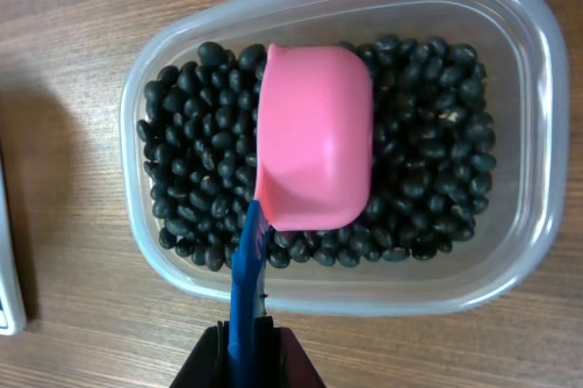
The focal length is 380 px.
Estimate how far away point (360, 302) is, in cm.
13.9
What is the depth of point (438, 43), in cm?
14.4
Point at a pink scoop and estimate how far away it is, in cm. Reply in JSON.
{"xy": [315, 117], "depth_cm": 12.4}
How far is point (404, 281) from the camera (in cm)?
13.9
